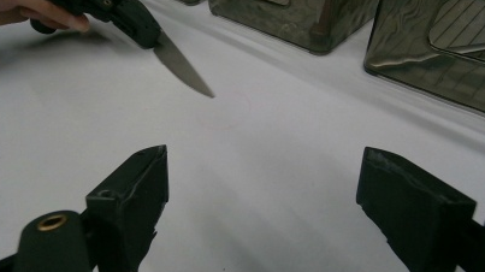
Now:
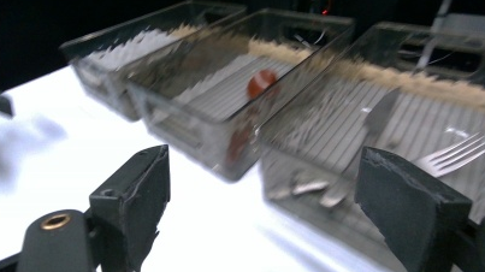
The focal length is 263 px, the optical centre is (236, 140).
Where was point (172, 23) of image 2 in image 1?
out of view
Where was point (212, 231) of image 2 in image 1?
[305, 97]
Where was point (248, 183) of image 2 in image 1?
[342, 56]
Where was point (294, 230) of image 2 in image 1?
[411, 98]
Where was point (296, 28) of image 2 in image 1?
out of view
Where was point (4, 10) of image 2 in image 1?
out of view
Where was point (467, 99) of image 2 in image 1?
out of view
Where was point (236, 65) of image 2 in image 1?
out of view
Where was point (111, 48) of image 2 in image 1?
out of view
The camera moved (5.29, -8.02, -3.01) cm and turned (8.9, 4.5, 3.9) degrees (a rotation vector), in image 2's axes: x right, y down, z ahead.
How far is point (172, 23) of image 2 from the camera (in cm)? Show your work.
Same point in image 1: out of view, so can't triangulate
Depth by eye ≈ 50.8 cm
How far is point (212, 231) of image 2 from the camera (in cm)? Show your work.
Same point in image 1: (305, 97)
Lens distortion: small
Corrected for the turn = (305, 97) rotated by (-8.9, -4.5, -3.9) degrees = (281, 135)
Disparity in y = 135 − 231 = -96 px
Pixels from centre = 135 − 140 = -5 px
Depth = (focal length × move down − pixels from centre × move ahead) ÷ disparity = (263 × (-8.02) − (-5) × (-3.01)) ÷ (-96) = (-2109.26 − 15.05) ÷ (-96) = -2124.31 ÷ (-96) = 22.1 cm
